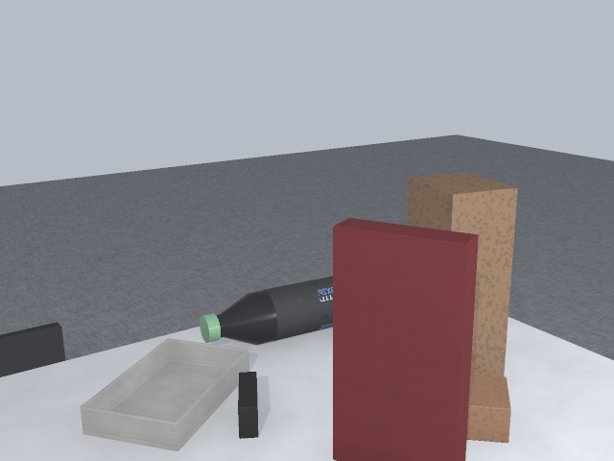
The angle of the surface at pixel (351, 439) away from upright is 0 degrees.
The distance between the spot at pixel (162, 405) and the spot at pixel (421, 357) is 11in.
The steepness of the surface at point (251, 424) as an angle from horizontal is 90 degrees.
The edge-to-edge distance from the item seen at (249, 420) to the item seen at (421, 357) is 3in.
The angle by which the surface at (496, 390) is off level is 0 degrees.
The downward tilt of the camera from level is 16 degrees.
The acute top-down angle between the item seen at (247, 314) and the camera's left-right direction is 28 degrees.
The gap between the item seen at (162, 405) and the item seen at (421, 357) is 5in.
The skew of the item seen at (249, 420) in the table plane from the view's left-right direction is 86 degrees.
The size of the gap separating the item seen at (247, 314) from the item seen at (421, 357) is 8in.
